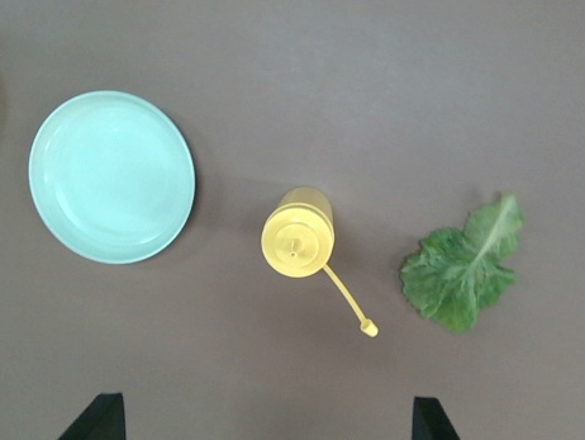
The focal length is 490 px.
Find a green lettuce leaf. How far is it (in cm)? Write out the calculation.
Position in the image: (452, 278)
Opposite edges: (420, 311), (520, 210)
Size in pixels = sqrt((520 - 420)**2 + (311 - 210)**2) = 142 px
Real size ~ 16.3 cm
Depth = focal length * real size / size in pixels = 490 * 16.3 / 142 = 56.2 cm
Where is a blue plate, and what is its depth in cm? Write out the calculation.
Position in the image: (113, 174)
Opposite edges: (112, 91), (112, 263)
Size in pixels = 263 - 91 = 172 px
Real size ~ 20.0 cm
Depth = focal length * real size / size in pixels = 490 * 20.0 / 172 = 57.0 cm
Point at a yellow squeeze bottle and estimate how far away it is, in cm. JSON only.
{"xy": [298, 233], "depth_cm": 41.3}
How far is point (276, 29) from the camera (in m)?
0.55
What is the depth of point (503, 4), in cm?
52.4
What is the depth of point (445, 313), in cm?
58.0
